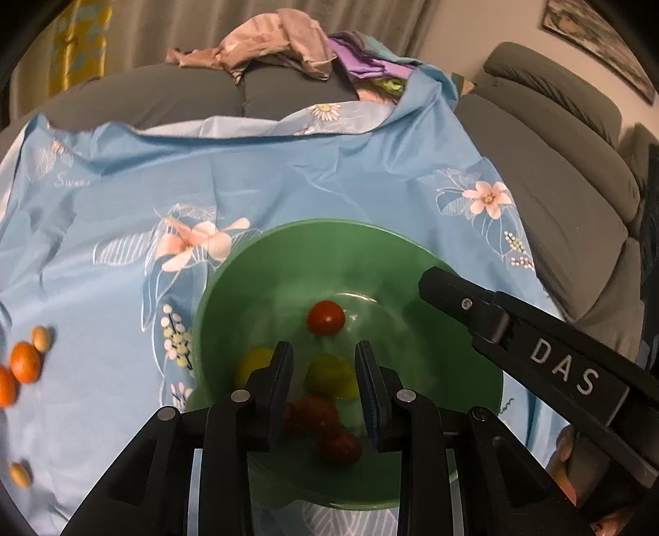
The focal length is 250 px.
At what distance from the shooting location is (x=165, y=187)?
12.06 inches

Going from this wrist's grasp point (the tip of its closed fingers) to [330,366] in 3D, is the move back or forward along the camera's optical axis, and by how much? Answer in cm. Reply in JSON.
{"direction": "forward", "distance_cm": 4.0}

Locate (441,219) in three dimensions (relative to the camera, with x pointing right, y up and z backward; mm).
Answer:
(217, 122, -442)

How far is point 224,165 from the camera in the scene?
368mm

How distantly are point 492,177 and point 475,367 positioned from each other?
49.4cm

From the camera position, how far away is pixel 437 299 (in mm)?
114

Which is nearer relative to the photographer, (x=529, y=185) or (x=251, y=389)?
(x=251, y=389)

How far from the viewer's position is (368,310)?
0.786 feet

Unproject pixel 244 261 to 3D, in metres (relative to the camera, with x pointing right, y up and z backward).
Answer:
(-0.057, 0.015, -0.165)

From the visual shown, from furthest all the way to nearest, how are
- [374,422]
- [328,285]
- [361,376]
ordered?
1. [328,285]
2. [361,376]
3. [374,422]

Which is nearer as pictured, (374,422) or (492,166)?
(374,422)

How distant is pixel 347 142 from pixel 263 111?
185mm

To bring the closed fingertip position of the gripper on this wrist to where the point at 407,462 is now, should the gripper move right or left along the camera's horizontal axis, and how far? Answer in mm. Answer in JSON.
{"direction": "right", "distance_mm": 21}

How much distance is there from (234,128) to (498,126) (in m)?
0.687

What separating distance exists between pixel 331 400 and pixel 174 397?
0.114 metres

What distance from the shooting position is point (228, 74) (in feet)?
1.181

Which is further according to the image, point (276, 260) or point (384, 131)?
point (384, 131)

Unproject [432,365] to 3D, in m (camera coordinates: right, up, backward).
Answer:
(0.094, -0.074, -0.207)

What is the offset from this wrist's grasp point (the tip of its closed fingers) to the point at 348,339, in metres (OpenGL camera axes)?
(0.018, -0.015, -0.089)

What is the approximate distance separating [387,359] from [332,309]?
0.068 m

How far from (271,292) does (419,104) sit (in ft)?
1.727

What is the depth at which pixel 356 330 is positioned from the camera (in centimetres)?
22.7

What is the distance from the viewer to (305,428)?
0.151m

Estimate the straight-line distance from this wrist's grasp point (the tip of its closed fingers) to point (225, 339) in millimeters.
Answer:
71

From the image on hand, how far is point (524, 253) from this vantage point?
375 millimetres

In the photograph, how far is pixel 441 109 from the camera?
48.1 centimetres

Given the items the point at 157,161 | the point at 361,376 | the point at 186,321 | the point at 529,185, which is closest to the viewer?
the point at 361,376
